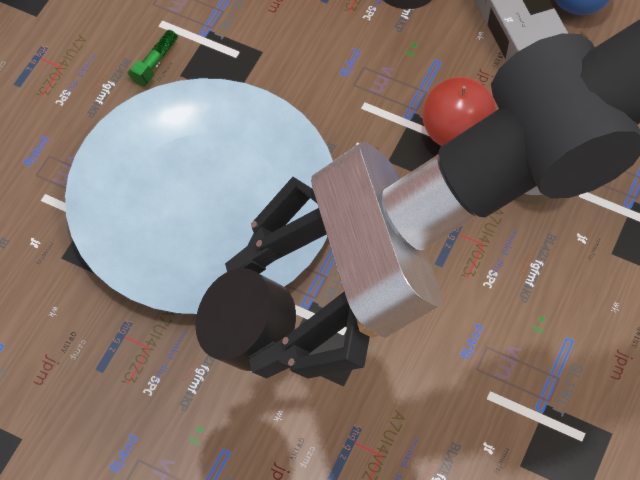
What's the camera's distance to the cylinder at (243,316)?
A: 81 centimetres
B: 133 centimetres
C: 357 centimetres
D: 218 centimetres
A

i need the depth for the plate at (187,187)
A: 30 centimetres
B: 16 centimetres
C: 108 centimetres
D: 57 centimetres
C

I'm trying to tell which is farther from the camera, the bolt at (146,67) or the spot at pixel (580,76).
A: the spot at pixel (580,76)
B: the bolt at (146,67)
B

Distance between the bolt at (146,67) and the cylinder at (243,316) please
A: 37 centimetres
B: 19 centimetres
A

What's the depth of the spot at pixel (337,150) in this frame?
A: 228 centimetres
B: 110 centimetres
B

Can you tell how far the spot at pixel (338,345) is from the camera?
A: 12 centimetres
B: 50 centimetres
C: 101 centimetres
D: 24 centimetres
C

From where this photo was taken, how far away is the spot at pixel (203,468)?
A: 46 centimetres
B: 97 centimetres
C: 424 centimetres
D: 203 centimetres
B

What's the range from the camera to the spot at pixel (333,248)?
A: 161 centimetres
B: 334 centimetres
C: 77 centimetres
C

